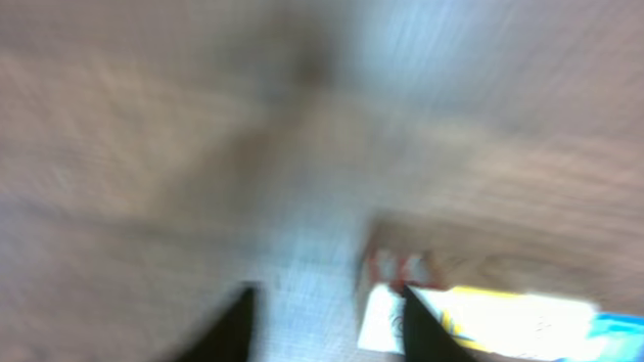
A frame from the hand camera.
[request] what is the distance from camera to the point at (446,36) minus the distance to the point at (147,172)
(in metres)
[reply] -0.020 meters
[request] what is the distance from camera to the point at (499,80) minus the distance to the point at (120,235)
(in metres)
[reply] -0.026 meters
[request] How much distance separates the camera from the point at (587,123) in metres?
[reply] 0.144 meters
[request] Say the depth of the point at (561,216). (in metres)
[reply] 0.158 meters
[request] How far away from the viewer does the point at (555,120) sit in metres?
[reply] 0.144 meters
